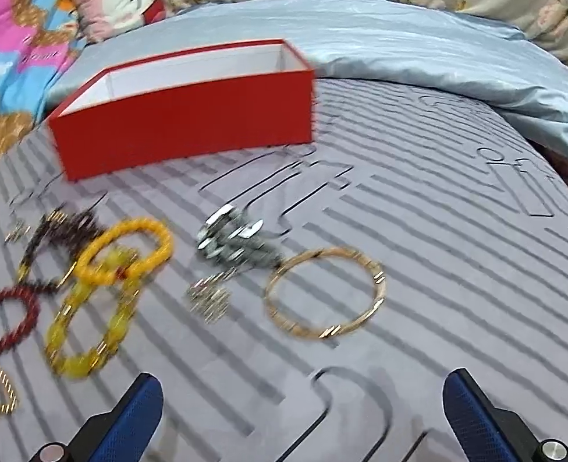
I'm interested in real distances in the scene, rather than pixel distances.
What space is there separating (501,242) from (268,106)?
7.87 inches

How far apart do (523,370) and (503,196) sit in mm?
150

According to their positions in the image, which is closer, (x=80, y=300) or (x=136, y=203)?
(x=80, y=300)

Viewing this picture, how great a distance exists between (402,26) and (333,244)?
80.8 cm

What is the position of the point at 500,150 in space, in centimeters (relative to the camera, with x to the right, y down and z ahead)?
(20.8, -8.5, 30.0)

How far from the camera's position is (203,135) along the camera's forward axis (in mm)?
287

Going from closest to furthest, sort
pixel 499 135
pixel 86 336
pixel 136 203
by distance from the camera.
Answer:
pixel 86 336
pixel 136 203
pixel 499 135

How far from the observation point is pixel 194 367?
151 mm

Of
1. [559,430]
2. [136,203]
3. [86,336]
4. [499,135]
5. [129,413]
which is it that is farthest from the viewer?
[499,135]

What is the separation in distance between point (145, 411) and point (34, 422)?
8.9 centimetres

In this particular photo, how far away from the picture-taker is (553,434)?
0.107 m

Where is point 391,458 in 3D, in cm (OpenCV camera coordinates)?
(4.1, 8.6, 11.3)

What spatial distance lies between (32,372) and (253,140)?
236mm

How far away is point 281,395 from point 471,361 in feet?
0.290

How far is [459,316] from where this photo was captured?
16.2 centimetres

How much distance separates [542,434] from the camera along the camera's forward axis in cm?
10.8

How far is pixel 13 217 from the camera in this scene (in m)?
0.258

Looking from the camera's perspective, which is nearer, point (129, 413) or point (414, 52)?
point (129, 413)

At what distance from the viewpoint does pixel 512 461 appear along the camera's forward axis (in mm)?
57

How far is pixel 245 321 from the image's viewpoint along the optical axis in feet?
0.557

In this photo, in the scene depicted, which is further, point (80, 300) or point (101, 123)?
point (101, 123)

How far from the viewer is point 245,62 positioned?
16.38 inches

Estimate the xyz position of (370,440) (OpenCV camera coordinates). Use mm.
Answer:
(33, 80, 120)
